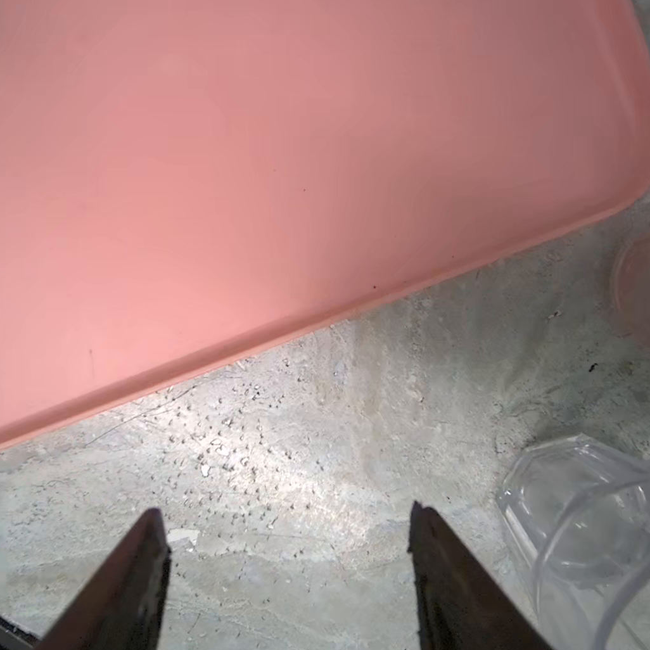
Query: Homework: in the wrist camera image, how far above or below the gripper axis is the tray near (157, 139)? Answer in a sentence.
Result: To line the gripper up with the tray in its own frame, it must move 5.6 centimeters up.
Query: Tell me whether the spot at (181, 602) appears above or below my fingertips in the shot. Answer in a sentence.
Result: In the shot, the spot at (181, 602) is below the fingertips.
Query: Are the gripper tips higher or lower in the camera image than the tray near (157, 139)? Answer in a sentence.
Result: In the camera image, the gripper tips appear lower than the tray near (157, 139).
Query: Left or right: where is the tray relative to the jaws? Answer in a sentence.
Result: From the hand's current position, the tray is to the left.
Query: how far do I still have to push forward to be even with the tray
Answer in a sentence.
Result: The tray lies ahead of the gripper tips, along the gripper axis, by 15.7 centimeters.
